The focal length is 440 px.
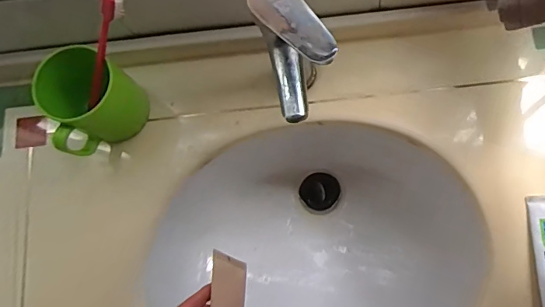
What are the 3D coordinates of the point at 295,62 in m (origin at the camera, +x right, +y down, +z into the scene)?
(0.026, -0.090, 0.438)

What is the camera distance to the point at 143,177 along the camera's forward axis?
0.579 m

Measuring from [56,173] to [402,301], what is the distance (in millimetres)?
490

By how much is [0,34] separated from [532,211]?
0.676 meters

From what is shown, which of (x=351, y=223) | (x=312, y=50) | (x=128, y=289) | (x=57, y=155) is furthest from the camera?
(x=351, y=223)

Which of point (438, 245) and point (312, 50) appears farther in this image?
point (438, 245)

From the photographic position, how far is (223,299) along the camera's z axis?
406mm

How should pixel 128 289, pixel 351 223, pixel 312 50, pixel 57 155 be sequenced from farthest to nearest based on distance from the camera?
pixel 351 223, pixel 57 155, pixel 128 289, pixel 312 50

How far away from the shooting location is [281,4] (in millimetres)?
389

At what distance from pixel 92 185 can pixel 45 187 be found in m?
0.053

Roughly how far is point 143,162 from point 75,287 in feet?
0.530

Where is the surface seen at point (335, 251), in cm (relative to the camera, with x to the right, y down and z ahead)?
(10.0, 15.2, 66.2)

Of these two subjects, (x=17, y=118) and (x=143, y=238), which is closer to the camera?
(x=143, y=238)

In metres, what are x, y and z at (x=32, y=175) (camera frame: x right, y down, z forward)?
(-0.282, 0.028, 0.594)

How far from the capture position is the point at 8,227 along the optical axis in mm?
584

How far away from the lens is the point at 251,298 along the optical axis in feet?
2.118

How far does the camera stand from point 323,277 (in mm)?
656

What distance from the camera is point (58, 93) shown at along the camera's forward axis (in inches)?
20.86

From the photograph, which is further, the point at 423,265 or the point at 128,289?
the point at 423,265

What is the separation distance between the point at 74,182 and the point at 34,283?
122 mm

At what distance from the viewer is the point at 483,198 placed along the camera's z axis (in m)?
0.471

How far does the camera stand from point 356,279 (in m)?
0.647

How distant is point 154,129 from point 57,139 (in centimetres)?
11.1
